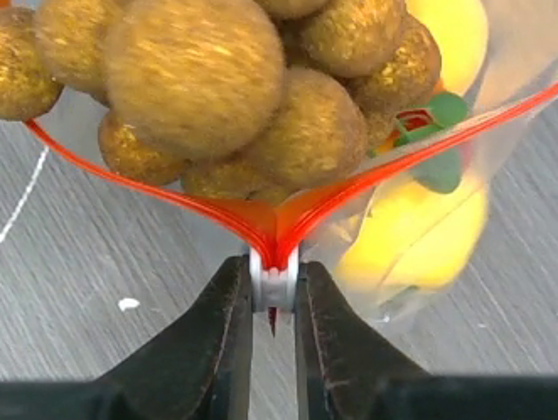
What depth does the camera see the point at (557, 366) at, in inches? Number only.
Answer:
14.1
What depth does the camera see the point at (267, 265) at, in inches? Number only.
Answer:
5.3
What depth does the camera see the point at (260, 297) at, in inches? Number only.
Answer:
5.2
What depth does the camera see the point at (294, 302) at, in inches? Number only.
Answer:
5.1
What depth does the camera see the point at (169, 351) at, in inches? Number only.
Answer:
3.6
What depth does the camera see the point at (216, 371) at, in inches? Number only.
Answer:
3.3
